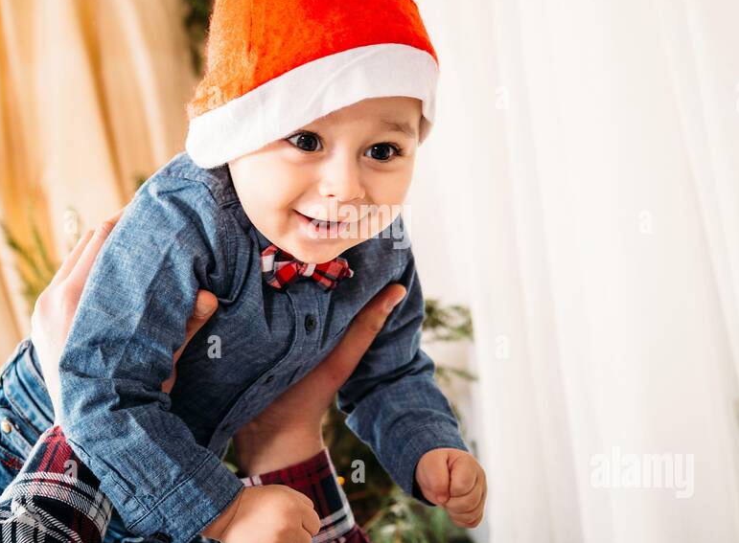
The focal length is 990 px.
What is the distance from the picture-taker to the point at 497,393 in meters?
1.39

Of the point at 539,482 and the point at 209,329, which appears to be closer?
the point at 209,329

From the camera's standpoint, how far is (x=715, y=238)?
1.08m

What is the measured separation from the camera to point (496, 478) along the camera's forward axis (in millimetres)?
1400

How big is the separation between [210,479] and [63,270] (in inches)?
9.3

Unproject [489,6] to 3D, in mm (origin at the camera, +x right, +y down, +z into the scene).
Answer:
(162, -360, 1346)

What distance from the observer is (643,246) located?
3.71ft

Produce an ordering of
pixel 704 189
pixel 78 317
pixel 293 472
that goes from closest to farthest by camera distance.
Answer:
pixel 78 317
pixel 293 472
pixel 704 189

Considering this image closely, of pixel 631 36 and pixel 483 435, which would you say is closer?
pixel 631 36

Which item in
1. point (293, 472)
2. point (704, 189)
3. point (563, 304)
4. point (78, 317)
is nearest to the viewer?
point (78, 317)

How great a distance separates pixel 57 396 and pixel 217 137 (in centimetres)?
23

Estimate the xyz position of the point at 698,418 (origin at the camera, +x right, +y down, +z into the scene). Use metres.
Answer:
(0.36, 0.16, 1.10)

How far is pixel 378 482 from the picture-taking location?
163 centimetres

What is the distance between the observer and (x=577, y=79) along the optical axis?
120 centimetres

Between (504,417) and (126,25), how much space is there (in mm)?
957

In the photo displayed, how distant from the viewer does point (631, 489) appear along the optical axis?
1147 millimetres

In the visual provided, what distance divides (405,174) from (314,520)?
272 mm

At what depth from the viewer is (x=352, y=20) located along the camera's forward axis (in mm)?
747

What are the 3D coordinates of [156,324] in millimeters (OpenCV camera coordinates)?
(-156, 39, 724)

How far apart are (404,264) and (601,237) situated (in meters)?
0.39

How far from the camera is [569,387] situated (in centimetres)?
124

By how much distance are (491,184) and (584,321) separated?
9.8 inches
